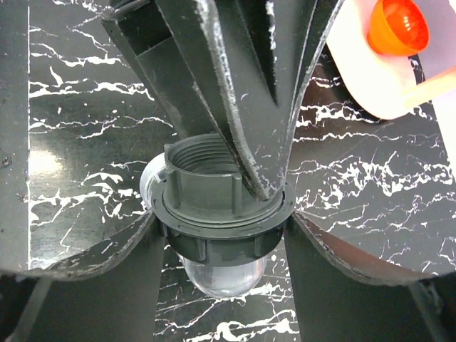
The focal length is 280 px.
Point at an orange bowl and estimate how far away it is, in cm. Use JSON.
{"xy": [400, 23], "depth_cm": 46.7}
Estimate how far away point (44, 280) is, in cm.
5.3
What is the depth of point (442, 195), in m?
0.520
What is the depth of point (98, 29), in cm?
32.6
